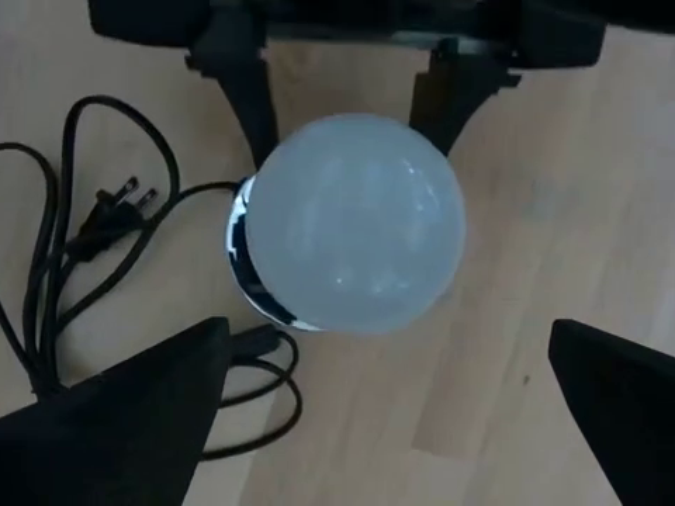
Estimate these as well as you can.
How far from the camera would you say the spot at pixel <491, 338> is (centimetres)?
About 27.4 cm
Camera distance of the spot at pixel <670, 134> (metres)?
About 0.290 m
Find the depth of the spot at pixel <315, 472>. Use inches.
About 10.2 in
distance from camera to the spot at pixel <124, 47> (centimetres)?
About 24.3 cm
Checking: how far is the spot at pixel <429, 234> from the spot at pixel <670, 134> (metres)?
About 0.270 m
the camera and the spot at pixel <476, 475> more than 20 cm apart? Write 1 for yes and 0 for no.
1
